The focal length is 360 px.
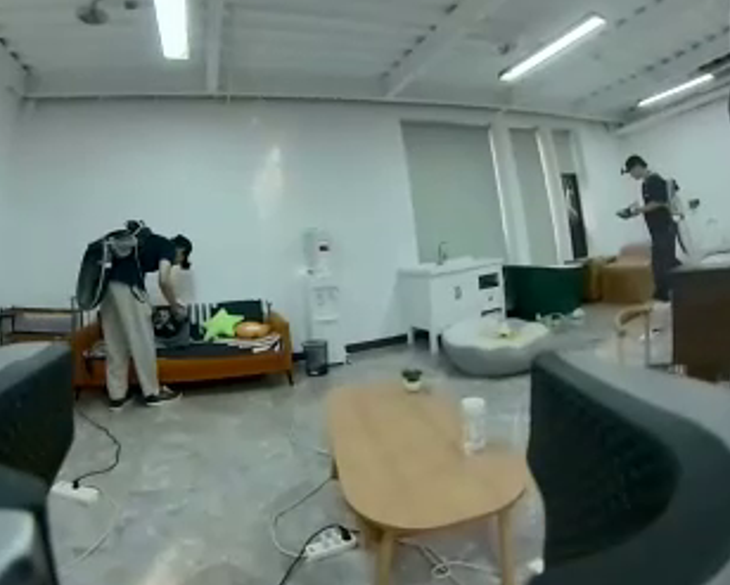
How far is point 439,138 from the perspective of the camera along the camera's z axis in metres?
4.12

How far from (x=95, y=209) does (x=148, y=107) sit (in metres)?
1.10

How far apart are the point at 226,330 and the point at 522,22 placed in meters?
3.75

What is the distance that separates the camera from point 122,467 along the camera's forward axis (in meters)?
1.59

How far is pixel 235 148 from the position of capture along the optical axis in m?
3.04

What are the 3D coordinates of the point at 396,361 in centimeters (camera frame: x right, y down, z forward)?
(29.5, 63.3, 343.8)

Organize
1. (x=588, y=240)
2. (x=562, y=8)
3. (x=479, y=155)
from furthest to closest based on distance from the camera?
(x=588, y=240)
(x=479, y=155)
(x=562, y=8)

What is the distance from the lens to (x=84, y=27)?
1.58 m

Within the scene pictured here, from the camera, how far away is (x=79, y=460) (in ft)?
5.06

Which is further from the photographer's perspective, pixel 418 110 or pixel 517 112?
pixel 517 112

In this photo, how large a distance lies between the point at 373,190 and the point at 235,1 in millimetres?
2330

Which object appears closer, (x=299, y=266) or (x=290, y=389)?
(x=290, y=389)

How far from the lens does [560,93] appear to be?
13.471 feet

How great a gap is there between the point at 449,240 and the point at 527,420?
2519 mm

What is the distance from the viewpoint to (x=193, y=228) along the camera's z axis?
296.2 cm

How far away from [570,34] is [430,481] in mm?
3173

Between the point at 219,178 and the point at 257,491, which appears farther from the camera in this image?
the point at 219,178

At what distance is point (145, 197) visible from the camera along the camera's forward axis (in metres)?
2.73

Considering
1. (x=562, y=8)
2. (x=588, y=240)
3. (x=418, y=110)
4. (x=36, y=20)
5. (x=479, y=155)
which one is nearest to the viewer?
(x=36, y=20)

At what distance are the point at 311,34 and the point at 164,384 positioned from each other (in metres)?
3.10

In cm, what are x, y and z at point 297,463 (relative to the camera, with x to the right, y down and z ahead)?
(-31.3, 88.0, 182.8)

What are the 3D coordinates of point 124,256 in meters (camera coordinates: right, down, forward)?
(-1.585, -0.156, 2.060)

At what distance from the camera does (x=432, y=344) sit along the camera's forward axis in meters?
3.61
